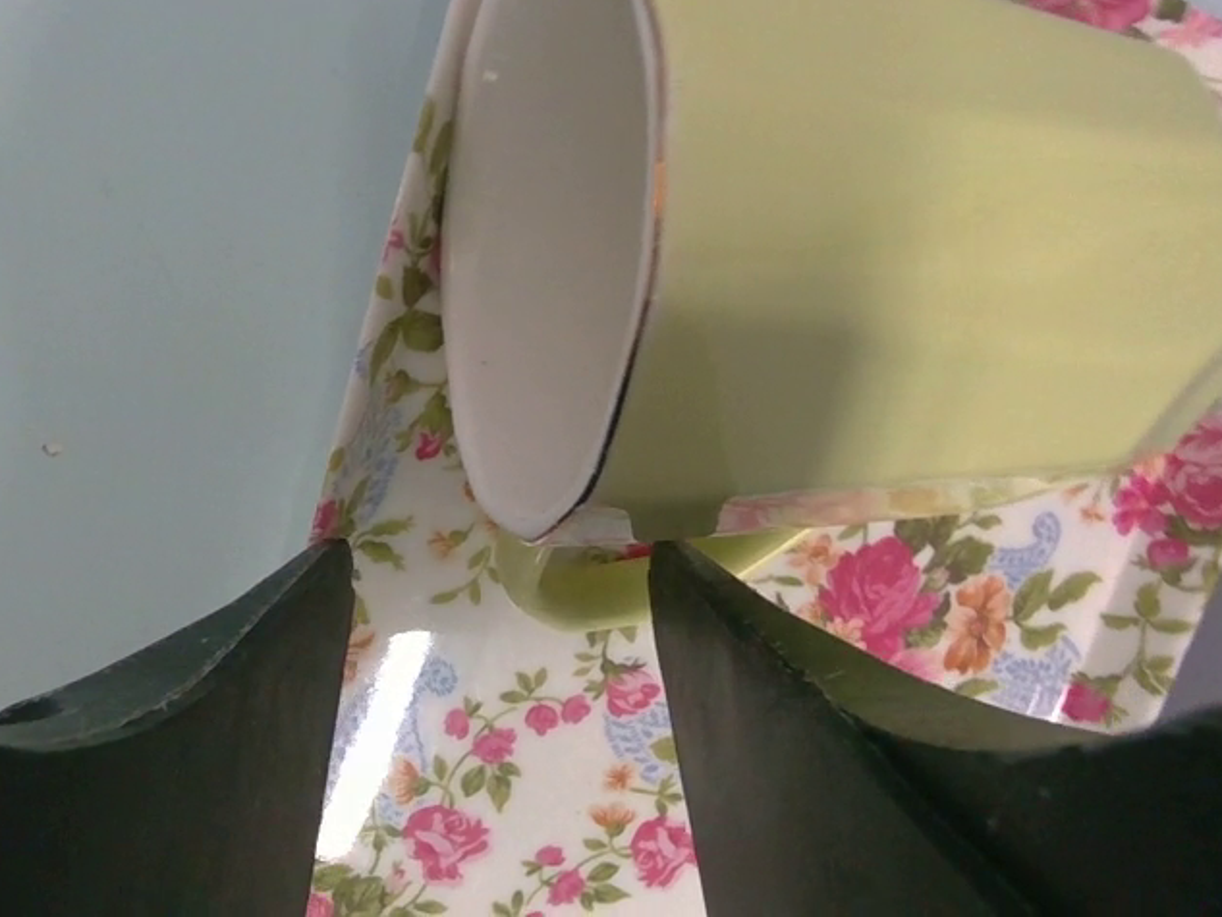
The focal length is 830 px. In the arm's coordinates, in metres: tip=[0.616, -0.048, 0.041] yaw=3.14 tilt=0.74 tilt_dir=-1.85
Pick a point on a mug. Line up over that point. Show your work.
Mug: at (873, 250)
Spot straight below the gripper: (478, 526)
Offset right in the picture ≈ 0.024 m
Offset up in the picture ≈ 0.049 m
Picture right, in the arm's axes = (cos(yaw), sin(yaw)) = (cos(3.14), sin(3.14)) = (-1.000, 0.002)
Picture up, in the arm's axes = (-sin(yaw), cos(yaw)) = (-0.002, -1.000)
Move = offset right · picture right + offset up · picture up = 0.024 · (-1.000, 0.002) + 0.049 · (-0.002, -1.000) = (-0.024, -0.049) m
Goal = tip + move = (0.616, -0.048) + (-0.024, -0.049) = (0.592, -0.097) m
Length of the move = √((-0.024)² + (-0.049)²) = 0.055 m
Lined up already (within 0.02 m)? 0.055 ≥ 0.02, so no
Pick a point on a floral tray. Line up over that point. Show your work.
Floral tray: at (504, 786)
Spot straight below the gripper: (478, 526)
Offset right in the picture ≈ 0.006 m
Offset up in the picture ≈ -0.060 m
Picture right, in the arm's axes = (cos(yaw), sin(yaw)) = (cos(3.14), sin(3.14)) = (-1.000, 0.002)
Picture up, in the arm's axes = (-sin(yaw), cos(yaw)) = (-0.002, -1.000)
Move = offset right · picture right + offset up · picture up = 0.006 · (-1.000, 0.002) + (-0.060) · (-0.002, -1.000) = (-0.006, 0.060) m
Goal = tip + move = (0.616, -0.048) + (-0.006, 0.060) = (0.610, 0.012) m
Length of the move = √((-0.006)² + 0.060²) = 0.060 m
Lined up already (within 0.02 m)? 0.060 ≥ 0.02, so no
